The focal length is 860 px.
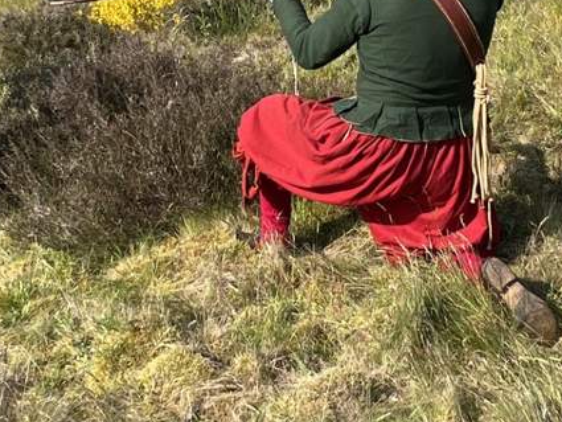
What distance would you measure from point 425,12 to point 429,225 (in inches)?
35.2

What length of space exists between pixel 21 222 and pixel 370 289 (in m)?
1.77

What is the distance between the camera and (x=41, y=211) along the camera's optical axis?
410cm

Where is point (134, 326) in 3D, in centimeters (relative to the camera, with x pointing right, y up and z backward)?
(-58, -44, -352)

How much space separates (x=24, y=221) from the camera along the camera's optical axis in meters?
4.21

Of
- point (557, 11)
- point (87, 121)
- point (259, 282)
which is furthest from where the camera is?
point (557, 11)

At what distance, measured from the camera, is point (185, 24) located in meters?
6.90

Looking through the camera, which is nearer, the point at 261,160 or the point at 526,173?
the point at 261,160

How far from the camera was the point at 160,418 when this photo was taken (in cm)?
304

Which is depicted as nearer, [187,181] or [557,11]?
[187,181]

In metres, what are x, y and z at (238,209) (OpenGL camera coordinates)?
(-0.20, 0.02, -4.23)

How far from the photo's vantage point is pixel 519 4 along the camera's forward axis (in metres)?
6.06

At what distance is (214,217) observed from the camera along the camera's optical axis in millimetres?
4201

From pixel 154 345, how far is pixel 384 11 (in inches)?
60.4

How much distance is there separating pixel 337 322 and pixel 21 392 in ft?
3.90

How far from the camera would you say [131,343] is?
3.43 meters

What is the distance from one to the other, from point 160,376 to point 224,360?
0.78ft

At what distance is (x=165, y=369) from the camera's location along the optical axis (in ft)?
10.7

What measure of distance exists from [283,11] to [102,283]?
4.96ft

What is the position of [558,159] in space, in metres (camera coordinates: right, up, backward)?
(1.40, 0.27, -4.28)

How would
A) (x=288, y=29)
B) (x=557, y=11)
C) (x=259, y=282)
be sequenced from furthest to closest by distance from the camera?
(x=557, y=11)
(x=259, y=282)
(x=288, y=29)

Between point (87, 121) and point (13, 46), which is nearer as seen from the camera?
point (87, 121)

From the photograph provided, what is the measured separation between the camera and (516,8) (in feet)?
19.7
